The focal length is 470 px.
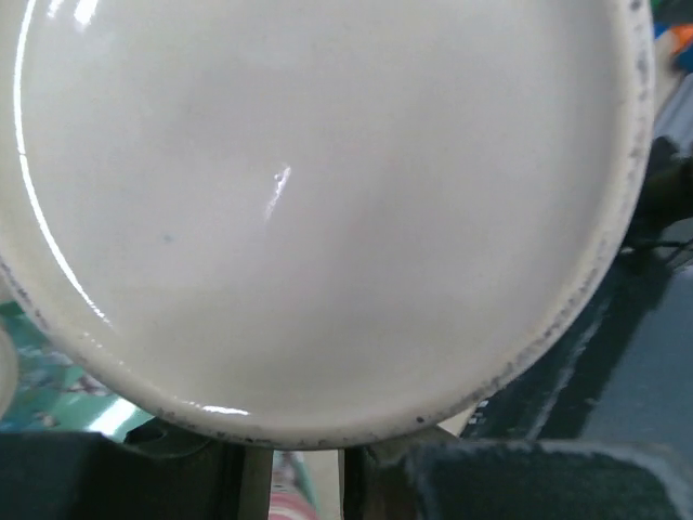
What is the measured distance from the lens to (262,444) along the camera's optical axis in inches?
2.52

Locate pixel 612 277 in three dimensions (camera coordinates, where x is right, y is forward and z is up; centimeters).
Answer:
(31.0, 54.9, -2.1)

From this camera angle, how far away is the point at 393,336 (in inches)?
3.59

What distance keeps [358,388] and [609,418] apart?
53.2cm

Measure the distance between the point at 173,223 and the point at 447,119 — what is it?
59mm

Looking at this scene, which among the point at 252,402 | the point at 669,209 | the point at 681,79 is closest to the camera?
the point at 252,402

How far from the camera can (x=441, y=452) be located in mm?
34

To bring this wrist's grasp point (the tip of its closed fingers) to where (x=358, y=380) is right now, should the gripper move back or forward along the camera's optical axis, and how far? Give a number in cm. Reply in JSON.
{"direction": "back", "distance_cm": 6.0}

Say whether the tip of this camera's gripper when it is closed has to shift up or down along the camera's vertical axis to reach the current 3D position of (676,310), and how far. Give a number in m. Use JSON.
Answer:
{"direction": "down", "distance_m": 0.036}

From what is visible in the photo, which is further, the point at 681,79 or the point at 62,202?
the point at 681,79

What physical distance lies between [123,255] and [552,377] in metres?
0.502

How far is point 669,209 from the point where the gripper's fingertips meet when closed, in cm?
55.0

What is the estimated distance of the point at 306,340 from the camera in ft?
0.300

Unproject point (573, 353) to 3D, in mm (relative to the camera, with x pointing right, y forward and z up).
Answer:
(248, 512, -103)

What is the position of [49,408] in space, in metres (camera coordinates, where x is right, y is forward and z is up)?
(-0.232, 0.352, -0.116)

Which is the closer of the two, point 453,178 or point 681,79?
point 453,178

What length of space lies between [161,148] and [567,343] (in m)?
0.517

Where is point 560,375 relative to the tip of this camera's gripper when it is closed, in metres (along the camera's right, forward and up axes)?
(0.242, 0.355, -0.098)

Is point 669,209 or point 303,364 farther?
point 669,209

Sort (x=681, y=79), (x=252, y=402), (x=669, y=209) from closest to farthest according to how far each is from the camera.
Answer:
(x=252, y=402) < (x=669, y=209) < (x=681, y=79)

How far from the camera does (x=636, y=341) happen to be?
54.1 centimetres

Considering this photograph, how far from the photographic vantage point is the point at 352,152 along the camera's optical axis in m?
0.095

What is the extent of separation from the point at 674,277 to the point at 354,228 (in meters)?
0.628

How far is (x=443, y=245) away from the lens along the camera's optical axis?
0.306ft

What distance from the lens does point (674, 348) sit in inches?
21.94

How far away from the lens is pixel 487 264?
0.298 ft
